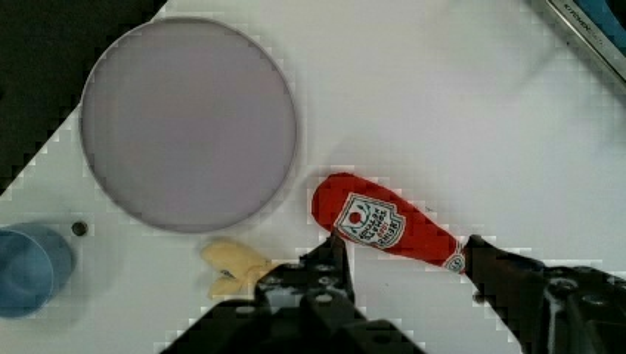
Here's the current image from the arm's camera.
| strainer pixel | Not in frame |
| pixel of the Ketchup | (x=384, y=224) |
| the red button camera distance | Not found |
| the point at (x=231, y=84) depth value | 522mm |
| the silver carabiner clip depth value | Not found |
